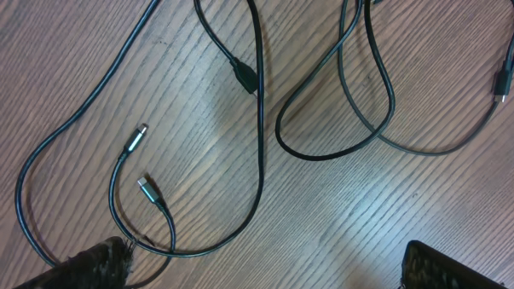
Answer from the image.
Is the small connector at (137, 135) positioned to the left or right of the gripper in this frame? left
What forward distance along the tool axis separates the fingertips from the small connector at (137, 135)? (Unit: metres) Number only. 0.182
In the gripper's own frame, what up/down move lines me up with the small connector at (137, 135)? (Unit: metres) down 0.028
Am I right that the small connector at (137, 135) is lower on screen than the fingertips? no
